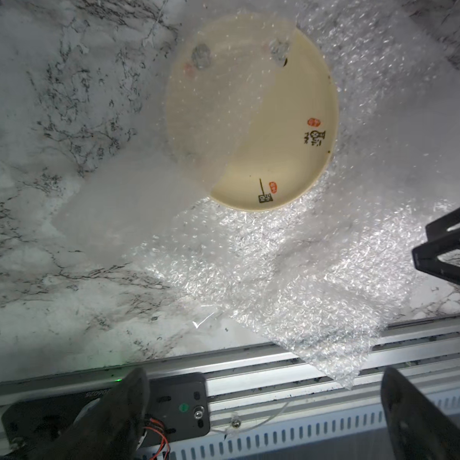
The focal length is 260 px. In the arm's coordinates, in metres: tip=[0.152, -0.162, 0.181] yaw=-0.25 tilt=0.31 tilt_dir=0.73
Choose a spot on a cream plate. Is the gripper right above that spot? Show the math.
Cream plate: pixel (281, 139)
Going straight down, the gripper lands at: (228, 250)
Gap right in the picture ~ 0.054 m
Gap up in the picture ~ 0.101 m
Picture right, in the arm's axes = (cos(yaw), sin(yaw)) = (cos(-0.25), sin(-0.25)) = (0.969, -0.247)
Picture up, in the arm's axes = (-sin(yaw), cos(yaw)) = (0.247, 0.969)
Move = gap right * picture right + gap up * picture up = 0.054 * (0.969, -0.247) + 0.101 * (0.247, 0.969) = (0.077, 0.085) m
Target = tip + move = (0.152, -0.162) + (0.077, 0.085) = (0.229, -0.077) m
Length of the move = sqrt(0.077**2 + 0.085**2) = 0.115 m
Lined up (within 0.02 m)? 0.115 >= 0.02, so no
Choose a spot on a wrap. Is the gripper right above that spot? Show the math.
Wrap: pixel (221, 99)
Going straight down, the gripper lands at: (228, 250)
Gap right in the picture ~ -0.003 m
Gap up in the picture ~ 0.132 m
Picture right, in the arm's axes = (cos(yaw), sin(yaw)) = (cos(-0.25), sin(-0.25)) = (0.969, -0.247)
Picture up, in the arm's axes = (-sin(yaw), cos(yaw)) = (0.247, 0.969)
Move = gap right * picture right + gap up * picture up = -0.003 * (0.969, -0.247) + 0.132 * (0.247, 0.969) = (0.030, 0.129) m
Target = tip + move = (0.152, -0.162) + (0.030, 0.129) = (0.182, -0.033) m
Length of the move = sqrt(0.030**2 + 0.129**2) = 0.132 m
Lined up (within 0.02 m)? 0.132 >= 0.02, so no
